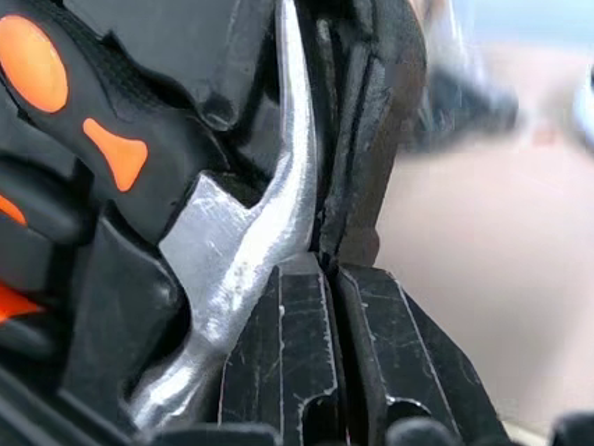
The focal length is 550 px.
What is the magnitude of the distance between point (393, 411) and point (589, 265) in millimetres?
241

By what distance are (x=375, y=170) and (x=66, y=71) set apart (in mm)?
90

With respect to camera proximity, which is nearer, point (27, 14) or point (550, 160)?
point (27, 14)

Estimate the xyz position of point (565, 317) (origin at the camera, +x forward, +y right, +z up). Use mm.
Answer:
(238, 118, -41)

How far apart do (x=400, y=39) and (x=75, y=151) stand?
0.09 metres

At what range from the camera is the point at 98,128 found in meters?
0.15

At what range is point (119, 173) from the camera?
0.14 metres

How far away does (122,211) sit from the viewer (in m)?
0.15

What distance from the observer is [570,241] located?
0.28 meters

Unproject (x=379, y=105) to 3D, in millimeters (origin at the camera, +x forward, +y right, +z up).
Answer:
(116, 17, 24)

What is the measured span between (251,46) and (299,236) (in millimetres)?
46

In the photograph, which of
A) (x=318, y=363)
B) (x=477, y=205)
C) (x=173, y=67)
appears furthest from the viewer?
(x=477, y=205)

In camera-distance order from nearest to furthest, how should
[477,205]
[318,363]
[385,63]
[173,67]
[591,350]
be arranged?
[318,363]
[385,63]
[173,67]
[591,350]
[477,205]

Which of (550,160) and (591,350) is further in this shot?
(550,160)

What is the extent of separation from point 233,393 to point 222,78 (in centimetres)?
8.3

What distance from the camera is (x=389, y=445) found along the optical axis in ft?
0.20

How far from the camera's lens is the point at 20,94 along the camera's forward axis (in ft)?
0.53

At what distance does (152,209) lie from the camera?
14.0cm

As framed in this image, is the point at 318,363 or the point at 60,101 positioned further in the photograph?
the point at 60,101

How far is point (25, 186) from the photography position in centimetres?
17.3

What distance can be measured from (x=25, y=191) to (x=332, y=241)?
0.11 metres

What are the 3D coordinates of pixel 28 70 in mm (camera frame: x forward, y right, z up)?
(157, -76, 43)

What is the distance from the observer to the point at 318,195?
12.0 centimetres
